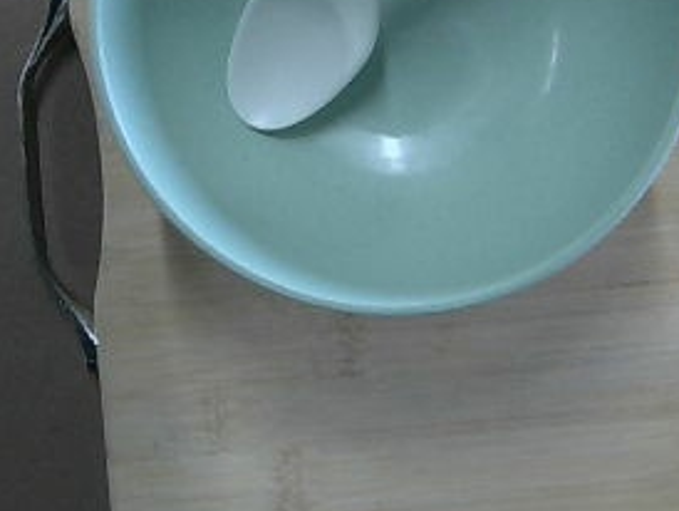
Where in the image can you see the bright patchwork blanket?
This photo doesn't show any bright patchwork blanket.
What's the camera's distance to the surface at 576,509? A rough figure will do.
The camera is 33 centimetres from the surface at 576,509.
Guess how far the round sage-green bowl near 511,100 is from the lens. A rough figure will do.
I'd say 29 centimetres.
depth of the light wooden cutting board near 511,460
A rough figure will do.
33 centimetres, roughly.
